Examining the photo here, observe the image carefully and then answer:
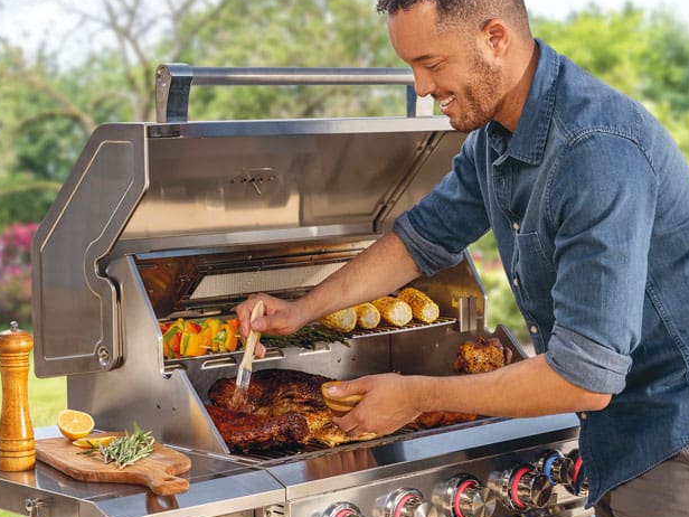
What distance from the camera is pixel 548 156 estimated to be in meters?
2.44

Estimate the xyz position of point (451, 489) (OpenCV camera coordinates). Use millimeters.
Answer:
(250, 541, 2826)

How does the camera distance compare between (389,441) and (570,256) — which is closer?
(570,256)

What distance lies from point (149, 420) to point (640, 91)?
24.7ft

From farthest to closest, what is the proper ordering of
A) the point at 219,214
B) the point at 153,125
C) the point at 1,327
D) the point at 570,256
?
the point at 1,327 > the point at 219,214 > the point at 153,125 > the point at 570,256

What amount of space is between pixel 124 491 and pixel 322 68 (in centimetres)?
122

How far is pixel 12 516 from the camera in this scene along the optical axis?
576cm

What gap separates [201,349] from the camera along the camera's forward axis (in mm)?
3055

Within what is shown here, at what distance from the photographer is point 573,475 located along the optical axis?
305cm

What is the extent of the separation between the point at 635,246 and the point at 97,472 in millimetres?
1196

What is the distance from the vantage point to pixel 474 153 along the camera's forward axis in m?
2.97

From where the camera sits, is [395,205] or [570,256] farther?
[395,205]

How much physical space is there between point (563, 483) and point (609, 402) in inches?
26.6

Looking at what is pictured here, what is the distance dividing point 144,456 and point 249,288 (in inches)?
33.3

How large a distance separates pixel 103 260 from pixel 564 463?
49.5 inches

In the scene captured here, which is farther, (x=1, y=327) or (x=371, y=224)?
(x=1, y=327)

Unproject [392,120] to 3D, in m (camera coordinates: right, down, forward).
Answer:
(0.13, -0.36, 3.17)

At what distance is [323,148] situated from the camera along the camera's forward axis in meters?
3.26

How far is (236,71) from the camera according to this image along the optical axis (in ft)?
9.68

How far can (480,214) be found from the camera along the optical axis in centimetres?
310

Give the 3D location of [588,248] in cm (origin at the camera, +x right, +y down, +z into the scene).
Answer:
(47, -2, 230)

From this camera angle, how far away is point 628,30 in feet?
31.7

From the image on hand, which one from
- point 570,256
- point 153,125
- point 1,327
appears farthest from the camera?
point 1,327
